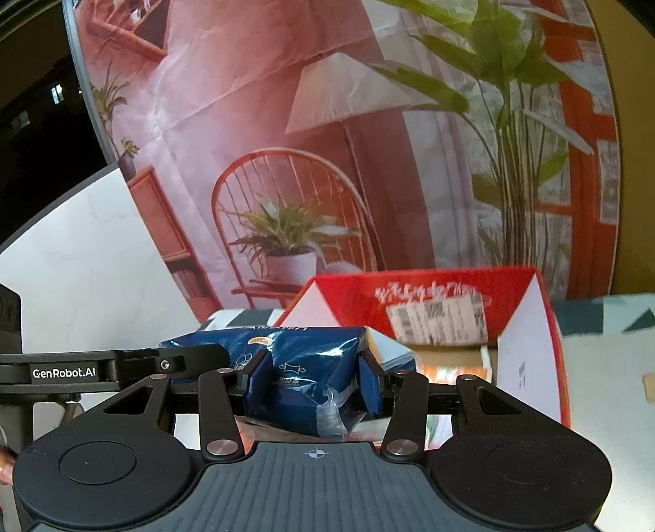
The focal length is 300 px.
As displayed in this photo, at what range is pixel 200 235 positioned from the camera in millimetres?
856

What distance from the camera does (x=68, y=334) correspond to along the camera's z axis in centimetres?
98.7

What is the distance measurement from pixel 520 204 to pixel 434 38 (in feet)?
1.09

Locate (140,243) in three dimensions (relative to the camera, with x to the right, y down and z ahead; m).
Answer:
(-0.745, -0.178, 1.146)

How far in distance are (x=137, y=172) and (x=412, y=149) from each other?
32.23 inches

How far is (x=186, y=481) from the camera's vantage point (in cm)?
4.4

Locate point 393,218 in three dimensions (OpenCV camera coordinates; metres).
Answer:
(0.155, -0.133, 0.595)

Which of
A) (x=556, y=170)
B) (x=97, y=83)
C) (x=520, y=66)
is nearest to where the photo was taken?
(x=520, y=66)

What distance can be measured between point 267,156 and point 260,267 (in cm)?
31.3

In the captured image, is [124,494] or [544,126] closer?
[124,494]

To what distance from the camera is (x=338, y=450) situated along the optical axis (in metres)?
0.06

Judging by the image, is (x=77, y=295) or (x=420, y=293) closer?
(x=420, y=293)

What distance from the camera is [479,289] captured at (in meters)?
0.35

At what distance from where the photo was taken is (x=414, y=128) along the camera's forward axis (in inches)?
18.74

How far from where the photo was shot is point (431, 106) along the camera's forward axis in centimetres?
43.8

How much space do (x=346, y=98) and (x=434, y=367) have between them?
0.48 m

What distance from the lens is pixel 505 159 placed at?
430 millimetres

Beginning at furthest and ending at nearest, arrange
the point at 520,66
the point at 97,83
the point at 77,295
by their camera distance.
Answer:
the point at 77,295 > the point at 97,83 > the point at 520,66

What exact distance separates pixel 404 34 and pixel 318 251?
508mm

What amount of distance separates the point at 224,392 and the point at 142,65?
0.93 m

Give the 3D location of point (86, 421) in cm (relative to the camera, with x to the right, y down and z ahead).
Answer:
(-5.6, 3.3, 5.4)

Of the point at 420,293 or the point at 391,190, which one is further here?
the point at 391,190

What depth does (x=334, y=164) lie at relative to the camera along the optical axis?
0.58 meters
